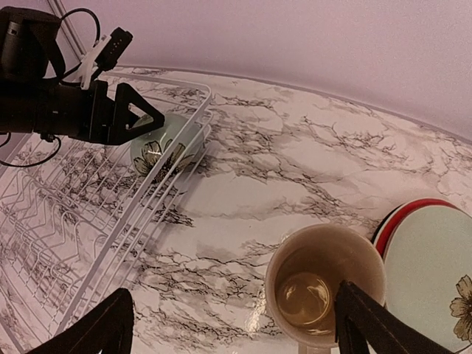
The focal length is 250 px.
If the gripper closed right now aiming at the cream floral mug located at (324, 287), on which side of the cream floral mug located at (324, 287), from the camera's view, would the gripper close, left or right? left
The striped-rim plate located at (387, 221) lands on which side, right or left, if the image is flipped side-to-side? left
